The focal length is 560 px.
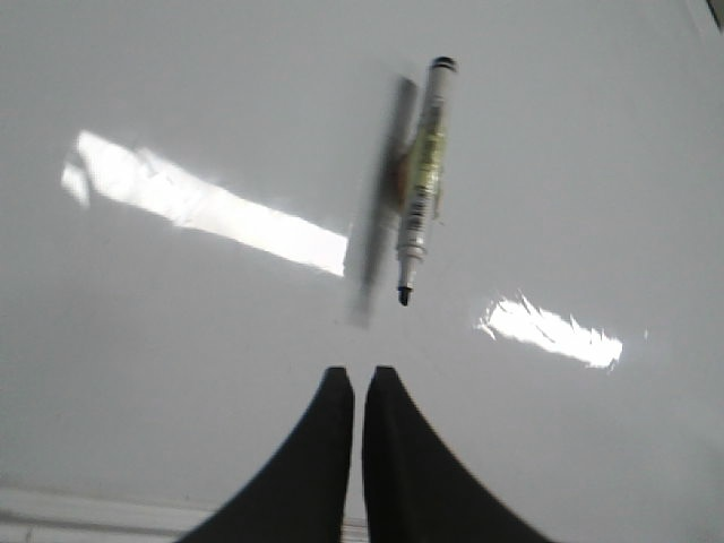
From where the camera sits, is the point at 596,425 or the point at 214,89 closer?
the point at 214,89

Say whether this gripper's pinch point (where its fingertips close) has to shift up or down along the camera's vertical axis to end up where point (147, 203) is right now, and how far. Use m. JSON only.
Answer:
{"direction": "up", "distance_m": 0.049}

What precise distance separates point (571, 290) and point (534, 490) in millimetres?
125

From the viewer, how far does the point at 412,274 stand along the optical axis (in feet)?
0.841

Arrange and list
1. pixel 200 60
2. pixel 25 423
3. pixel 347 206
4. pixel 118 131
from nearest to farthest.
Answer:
pixel 25 423 → pixel 118 131 → pixel 200 60 → pixel 347 206

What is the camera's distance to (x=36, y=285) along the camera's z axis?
17.2cm

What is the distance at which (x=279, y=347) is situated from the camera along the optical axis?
22.0 centimetres

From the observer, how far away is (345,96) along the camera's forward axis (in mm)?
264

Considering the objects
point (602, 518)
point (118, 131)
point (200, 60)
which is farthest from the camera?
point (602, 518)

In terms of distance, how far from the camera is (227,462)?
0.200 m

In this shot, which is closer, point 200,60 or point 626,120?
point 200,60

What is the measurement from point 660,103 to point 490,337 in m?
0.327

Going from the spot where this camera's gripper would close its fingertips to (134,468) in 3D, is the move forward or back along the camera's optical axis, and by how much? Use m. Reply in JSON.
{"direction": "forward", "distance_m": 0.064}

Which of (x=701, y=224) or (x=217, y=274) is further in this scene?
(x=701, y=224)

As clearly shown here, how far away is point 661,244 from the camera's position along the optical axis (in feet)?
1.482

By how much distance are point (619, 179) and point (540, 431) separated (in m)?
0.212

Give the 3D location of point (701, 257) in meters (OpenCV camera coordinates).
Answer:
(0.302, 0.007, 0.501)

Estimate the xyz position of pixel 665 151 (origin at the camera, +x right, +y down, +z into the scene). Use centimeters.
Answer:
(26.2, -8.5, 48.8)

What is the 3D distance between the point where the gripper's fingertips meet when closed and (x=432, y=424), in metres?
0.158

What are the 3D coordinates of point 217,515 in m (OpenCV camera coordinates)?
(-0.017, 0.031, 0.065)

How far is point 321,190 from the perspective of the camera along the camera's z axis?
0.808ft

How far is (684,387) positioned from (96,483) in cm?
42.4

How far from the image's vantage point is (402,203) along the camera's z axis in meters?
0.273

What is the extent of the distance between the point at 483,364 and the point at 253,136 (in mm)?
165

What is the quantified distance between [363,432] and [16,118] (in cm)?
15.0

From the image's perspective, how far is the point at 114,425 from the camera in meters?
0.179

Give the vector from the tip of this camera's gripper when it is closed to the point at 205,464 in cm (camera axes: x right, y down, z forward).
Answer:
(-5.4, 4.2, 7.8)
